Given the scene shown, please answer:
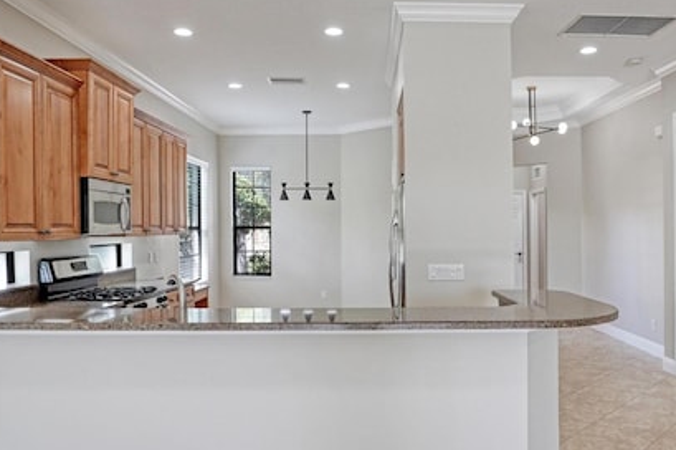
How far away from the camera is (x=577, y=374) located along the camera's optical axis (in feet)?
17.4

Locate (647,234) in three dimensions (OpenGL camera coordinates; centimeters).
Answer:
(329, -10, -607)

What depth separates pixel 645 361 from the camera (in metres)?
5.75

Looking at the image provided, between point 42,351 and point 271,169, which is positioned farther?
point 271,169

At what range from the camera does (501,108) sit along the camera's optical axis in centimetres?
374

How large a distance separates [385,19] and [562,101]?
4484mm

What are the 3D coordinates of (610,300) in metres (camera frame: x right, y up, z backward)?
(3.37, -0.93, -7.06)

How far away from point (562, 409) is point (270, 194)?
209 inches

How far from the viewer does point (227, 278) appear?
8486 millimetres

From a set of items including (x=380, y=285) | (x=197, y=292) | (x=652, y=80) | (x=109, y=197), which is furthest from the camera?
(x=380, y=285)

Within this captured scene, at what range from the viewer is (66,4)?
3817mm

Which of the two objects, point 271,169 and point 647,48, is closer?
point 647,48

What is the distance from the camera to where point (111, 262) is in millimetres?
5264

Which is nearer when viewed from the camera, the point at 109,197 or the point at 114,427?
the point at 114,427

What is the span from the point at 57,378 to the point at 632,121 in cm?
619

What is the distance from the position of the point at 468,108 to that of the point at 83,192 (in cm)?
257

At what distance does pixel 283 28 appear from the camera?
4205mm

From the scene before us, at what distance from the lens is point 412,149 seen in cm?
376

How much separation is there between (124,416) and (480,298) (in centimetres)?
224

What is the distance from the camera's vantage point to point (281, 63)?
5115 mm

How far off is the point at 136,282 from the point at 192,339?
11.8ft

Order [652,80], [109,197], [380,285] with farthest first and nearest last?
[380,285], [652,80], [109,197]

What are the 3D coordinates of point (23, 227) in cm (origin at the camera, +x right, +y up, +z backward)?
(-172, -1, -334)
